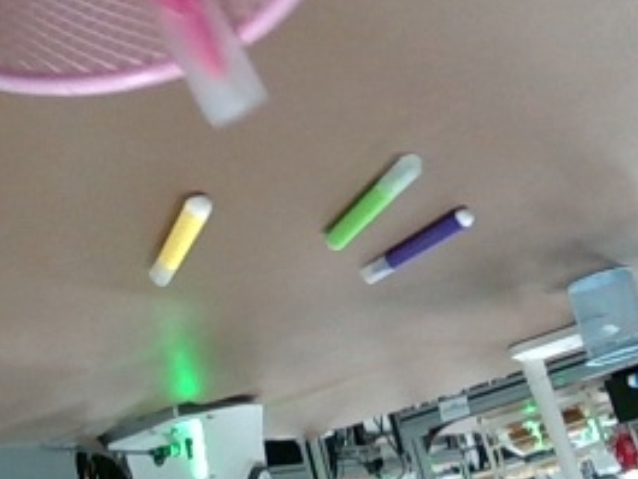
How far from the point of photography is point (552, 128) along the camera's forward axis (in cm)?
59.9

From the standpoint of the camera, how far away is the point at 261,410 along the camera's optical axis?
1309mm

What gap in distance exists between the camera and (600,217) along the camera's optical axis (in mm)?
853

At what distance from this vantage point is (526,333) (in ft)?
4.551

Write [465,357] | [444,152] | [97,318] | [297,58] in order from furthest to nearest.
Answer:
[465,357], [97,318], [444,152], [297,58]

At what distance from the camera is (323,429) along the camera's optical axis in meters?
1.879

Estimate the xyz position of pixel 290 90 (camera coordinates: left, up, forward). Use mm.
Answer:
(14, 74, 459)

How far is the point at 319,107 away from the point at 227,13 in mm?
271

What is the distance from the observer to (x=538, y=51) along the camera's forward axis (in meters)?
0.487

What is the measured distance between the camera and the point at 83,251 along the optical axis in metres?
0.592

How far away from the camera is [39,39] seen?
0.710 feet

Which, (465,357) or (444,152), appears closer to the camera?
(444,152)

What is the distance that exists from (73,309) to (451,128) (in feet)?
1.059

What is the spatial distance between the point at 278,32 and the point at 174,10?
20.6 cm

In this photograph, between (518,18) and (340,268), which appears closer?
(518,18)

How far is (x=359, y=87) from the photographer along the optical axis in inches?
18.69

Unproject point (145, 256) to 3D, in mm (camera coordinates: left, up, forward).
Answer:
(116, -11, 634)

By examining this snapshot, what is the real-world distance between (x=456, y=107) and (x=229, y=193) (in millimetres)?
145

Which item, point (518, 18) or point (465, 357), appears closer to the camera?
point (518, 18)

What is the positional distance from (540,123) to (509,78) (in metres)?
0.090

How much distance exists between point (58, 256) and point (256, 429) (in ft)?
2.430

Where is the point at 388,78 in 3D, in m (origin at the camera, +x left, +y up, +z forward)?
(-0.036, 0.082, 0.471)

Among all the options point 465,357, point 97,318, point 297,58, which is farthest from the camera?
point 465,357
